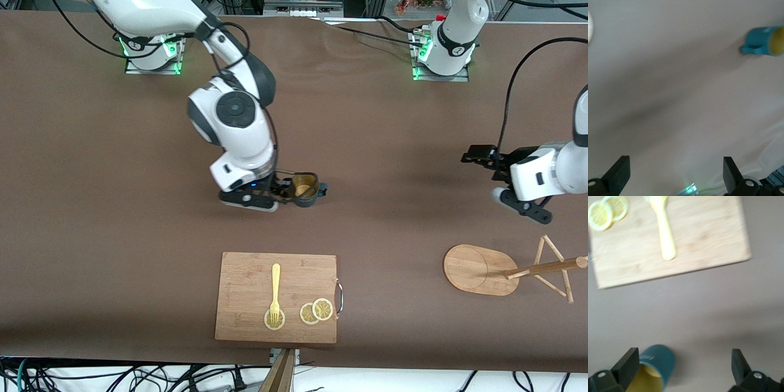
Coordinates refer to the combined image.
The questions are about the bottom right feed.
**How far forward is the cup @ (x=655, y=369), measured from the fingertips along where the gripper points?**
9.3 centimetres or so.

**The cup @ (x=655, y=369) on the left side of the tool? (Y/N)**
Y.

